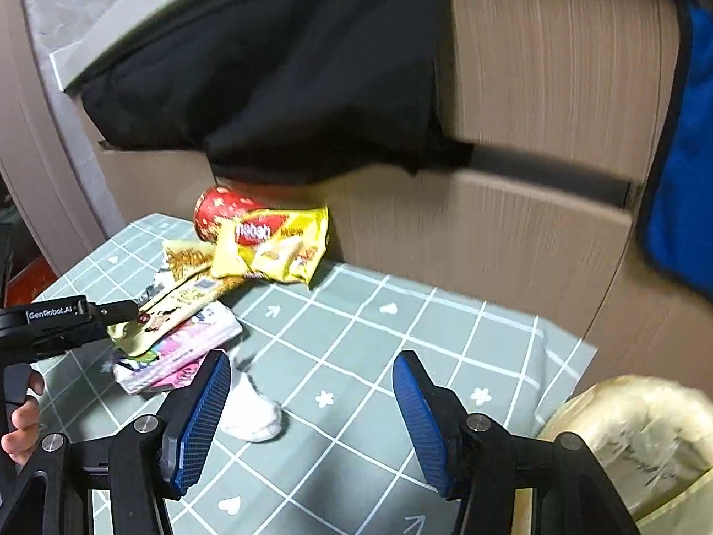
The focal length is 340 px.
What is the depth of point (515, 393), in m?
0.19
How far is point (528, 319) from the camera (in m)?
0.23
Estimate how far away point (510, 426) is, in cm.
17.2
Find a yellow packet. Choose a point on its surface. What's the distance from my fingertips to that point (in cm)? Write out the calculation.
Where the fingertips would meet: at (313, 361), depth ≈ 12.9 cm
Yellow packet: at (279, 246), depth ≈ 32.8 cm
Forward = object depth - fingertip depth = 32.8 - 12.9 = 19.9 cm
Right of the fingertips ≈ -3.1 cm
Down from the fingertips ≈ -5.8 cm
Straight-line distance = √(forward² + right² + down²) = √(19.9² + (-3.1)² + (-5.8)²) = 21.0 cm
